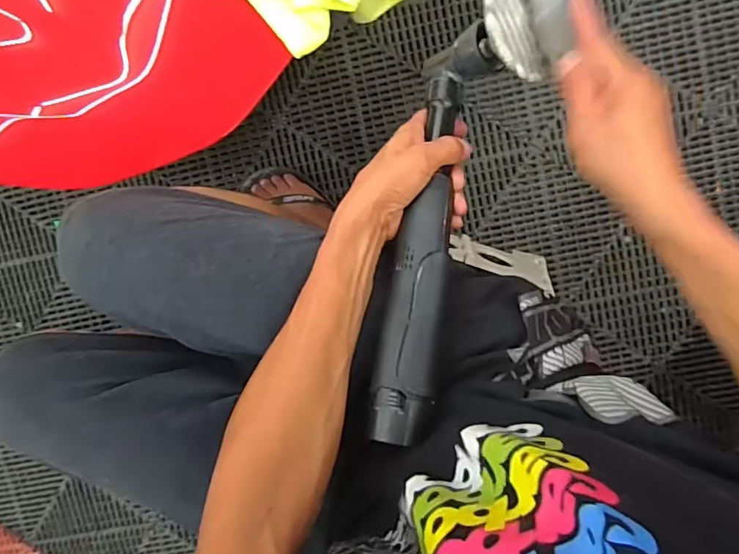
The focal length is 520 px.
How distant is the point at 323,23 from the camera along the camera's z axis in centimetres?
53.7

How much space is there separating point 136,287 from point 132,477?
0.622 feet

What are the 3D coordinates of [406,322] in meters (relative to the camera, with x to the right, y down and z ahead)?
(0.029, 0.035, 0.413)

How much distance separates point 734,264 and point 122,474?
52.5cm

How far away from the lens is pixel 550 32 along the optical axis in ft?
1.290

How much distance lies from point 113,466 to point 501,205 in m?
0.691

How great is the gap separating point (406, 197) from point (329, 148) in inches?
20.20

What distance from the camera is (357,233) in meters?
0.414

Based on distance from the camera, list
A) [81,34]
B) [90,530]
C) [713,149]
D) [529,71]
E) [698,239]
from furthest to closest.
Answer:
[81,34] > [90,530] > [713,149] > [529,71] > [698,239]

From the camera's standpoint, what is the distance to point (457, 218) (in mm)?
450

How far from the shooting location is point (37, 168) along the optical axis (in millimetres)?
1364

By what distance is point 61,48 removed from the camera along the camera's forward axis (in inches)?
73.02

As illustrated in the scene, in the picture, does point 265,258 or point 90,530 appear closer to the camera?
point 265,258

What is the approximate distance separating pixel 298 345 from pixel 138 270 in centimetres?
15.9

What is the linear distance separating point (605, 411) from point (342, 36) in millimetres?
735

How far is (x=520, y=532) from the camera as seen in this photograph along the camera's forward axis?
253 millimetres

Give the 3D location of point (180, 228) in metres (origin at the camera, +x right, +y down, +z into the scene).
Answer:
(-0.161, -0.043, 0.432)

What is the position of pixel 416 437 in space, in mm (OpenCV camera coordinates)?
(36, 122, 408)

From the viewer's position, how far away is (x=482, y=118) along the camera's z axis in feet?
2.853

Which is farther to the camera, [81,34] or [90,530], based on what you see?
[81,34]

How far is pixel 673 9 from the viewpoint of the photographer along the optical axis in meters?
0.820

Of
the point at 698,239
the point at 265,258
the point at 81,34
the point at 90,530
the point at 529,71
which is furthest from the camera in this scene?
the point at 81,34

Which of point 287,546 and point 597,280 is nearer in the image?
point 287,546
